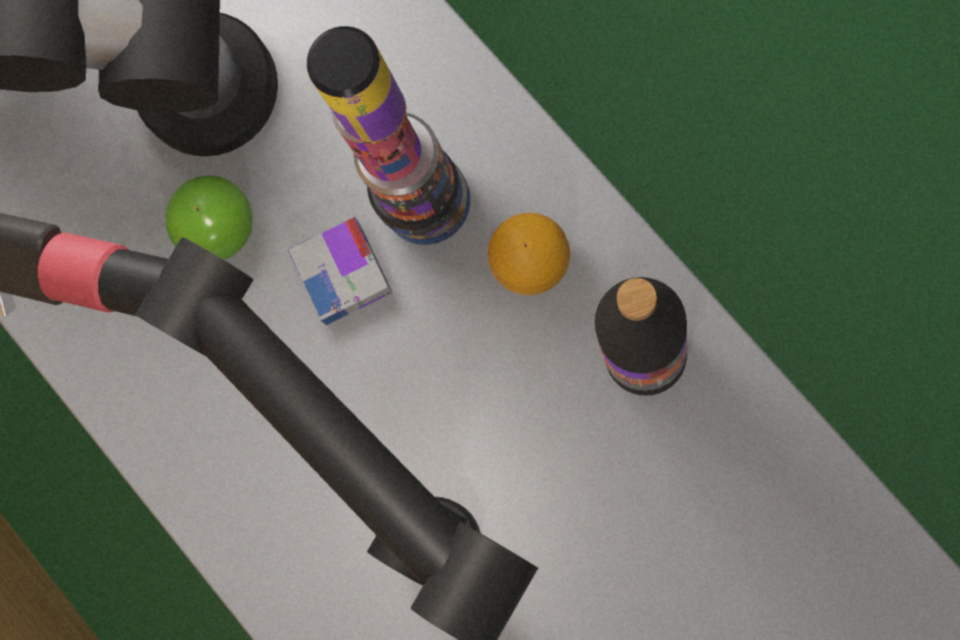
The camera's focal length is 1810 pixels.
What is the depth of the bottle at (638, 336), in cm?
148.5
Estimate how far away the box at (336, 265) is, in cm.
170.4
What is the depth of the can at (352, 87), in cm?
130.0
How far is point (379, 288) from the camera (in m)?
1.685
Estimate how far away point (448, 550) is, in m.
1.202
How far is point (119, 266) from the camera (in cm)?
133.0
